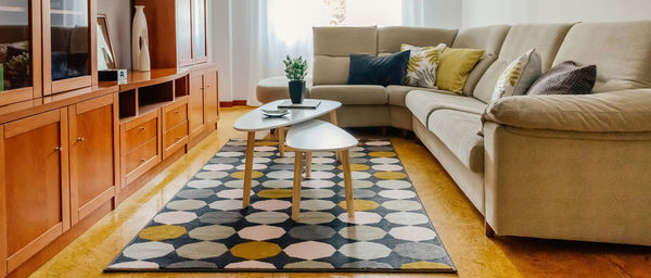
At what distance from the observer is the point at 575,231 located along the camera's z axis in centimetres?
233

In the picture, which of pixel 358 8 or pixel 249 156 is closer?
pixel 249 156

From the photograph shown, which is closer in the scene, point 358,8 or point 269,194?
point 269,194

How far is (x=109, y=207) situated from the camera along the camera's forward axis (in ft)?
9.46

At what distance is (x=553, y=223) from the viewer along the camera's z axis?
2330 mm

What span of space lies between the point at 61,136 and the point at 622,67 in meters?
2.31

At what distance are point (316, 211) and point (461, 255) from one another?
78cm

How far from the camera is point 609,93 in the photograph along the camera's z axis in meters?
2.39

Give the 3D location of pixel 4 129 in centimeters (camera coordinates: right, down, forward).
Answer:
(-94, -3, 189)

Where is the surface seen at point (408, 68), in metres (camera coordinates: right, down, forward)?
(0.66, -0.56, 5.14)

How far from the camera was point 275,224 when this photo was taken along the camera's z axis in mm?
2689

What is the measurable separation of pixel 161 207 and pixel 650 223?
2027 mm

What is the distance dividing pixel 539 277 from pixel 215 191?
1.71 m

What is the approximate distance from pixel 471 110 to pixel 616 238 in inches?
56.3

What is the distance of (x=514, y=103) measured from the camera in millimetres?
2270

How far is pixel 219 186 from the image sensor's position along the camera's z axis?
3371 millimetres

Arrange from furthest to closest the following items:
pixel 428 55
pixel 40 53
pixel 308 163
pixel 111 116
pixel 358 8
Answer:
pixel 358 8 → pixel 428 55 → pixel 308 163 → pixel 111 116 → pixel 40 53

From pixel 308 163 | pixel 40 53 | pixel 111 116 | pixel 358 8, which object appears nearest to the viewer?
pixel 40 53

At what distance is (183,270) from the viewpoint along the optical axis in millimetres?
2146

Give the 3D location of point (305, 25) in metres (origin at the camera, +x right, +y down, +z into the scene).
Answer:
(-0.22, -1.22, 6.94)

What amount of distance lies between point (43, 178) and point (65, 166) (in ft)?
0.56

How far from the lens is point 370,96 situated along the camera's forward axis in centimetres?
490

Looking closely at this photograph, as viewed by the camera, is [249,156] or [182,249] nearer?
[182,249]
